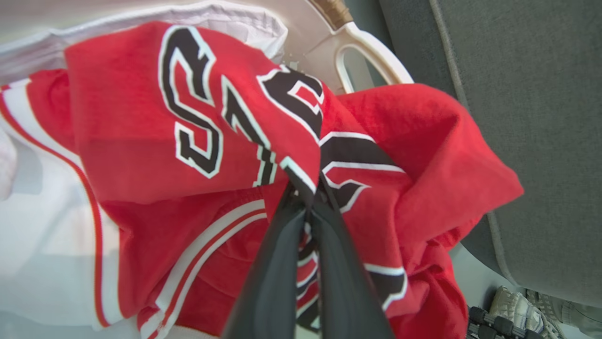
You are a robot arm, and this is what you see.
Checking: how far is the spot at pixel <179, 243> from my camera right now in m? The camera is 0.14 m from the spot at pixel <179, 243>.
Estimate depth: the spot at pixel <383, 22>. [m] Approximately 0.33 m.
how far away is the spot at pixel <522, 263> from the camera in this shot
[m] It's 0.27 m away.
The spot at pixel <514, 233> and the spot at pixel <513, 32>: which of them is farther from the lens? That would be the spot at pixel <514, 233>.
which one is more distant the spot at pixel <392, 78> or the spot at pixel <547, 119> Farther: the spot at pixel <547, 119>
